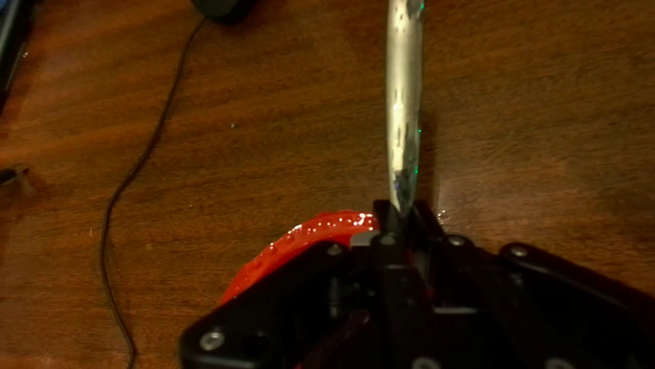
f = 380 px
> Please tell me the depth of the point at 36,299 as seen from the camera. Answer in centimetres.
29.7 centimeters.
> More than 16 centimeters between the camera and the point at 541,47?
Yes.
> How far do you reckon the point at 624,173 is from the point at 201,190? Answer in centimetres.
25.6 centimeters.
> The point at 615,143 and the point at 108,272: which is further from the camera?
The point at 108,272.
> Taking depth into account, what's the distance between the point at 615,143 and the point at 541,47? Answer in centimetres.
6.8 centimeters.
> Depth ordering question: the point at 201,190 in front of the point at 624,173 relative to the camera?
No.
